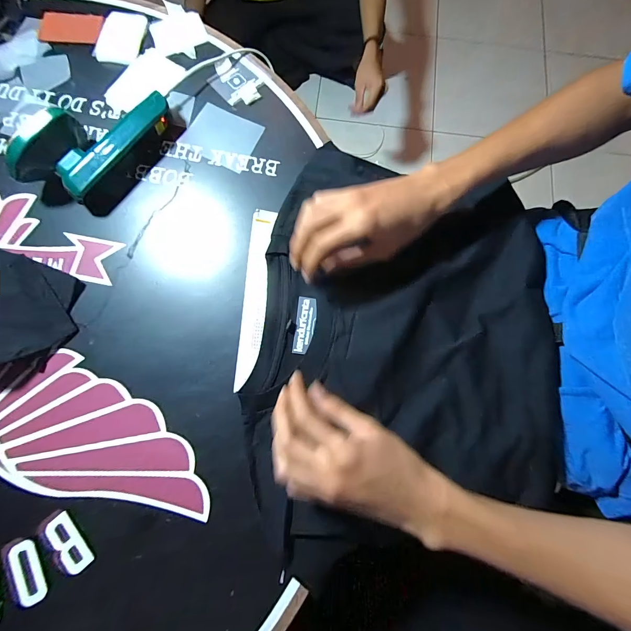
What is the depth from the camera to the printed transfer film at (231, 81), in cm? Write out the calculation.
Edge pixels: (207, 82), (262, 82)
Real size parallel to the image plane ≈ 7.9 cm
Size in pixels = 262 − 207 = 55 px
Focal length ≈ 330 px
Depth = focal length × real size ÷ size in pixels = 330 × 7.9 ÷ 55 = 47.4 cm
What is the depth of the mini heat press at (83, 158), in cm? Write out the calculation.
Edge pixels: (5, 151), (168, 126)
Real size parallel to the image plane ≈ 20.1 cm
Size in pixels = √((168 − 5)² + (151 − 126)²) = 165 px
Depth = focal length × real size ÷ size in pixels = 330 × 20.1 ÷ 165 = 40.2 cm
